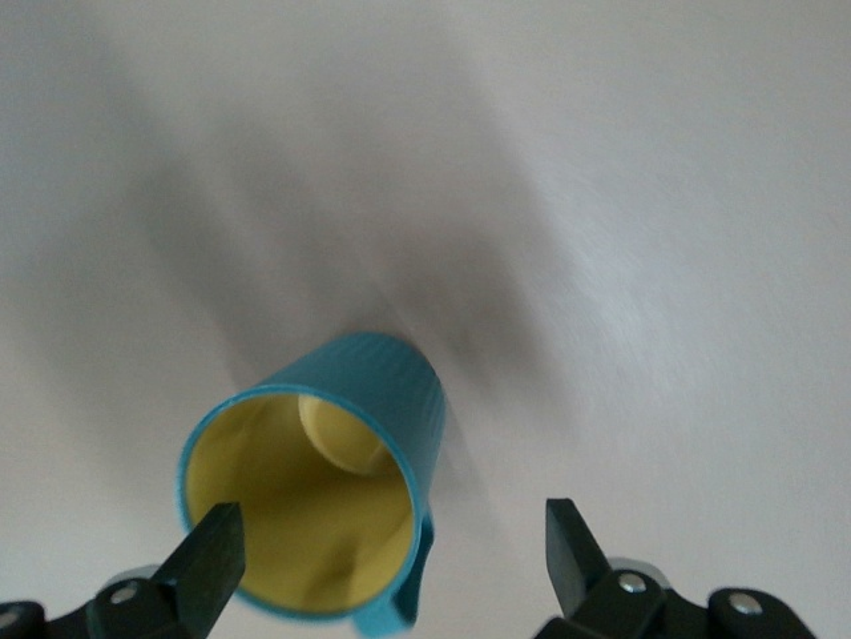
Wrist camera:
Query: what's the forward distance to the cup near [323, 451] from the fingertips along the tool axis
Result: 7.7 centimeters along the approach axis.
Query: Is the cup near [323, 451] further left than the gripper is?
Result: yes
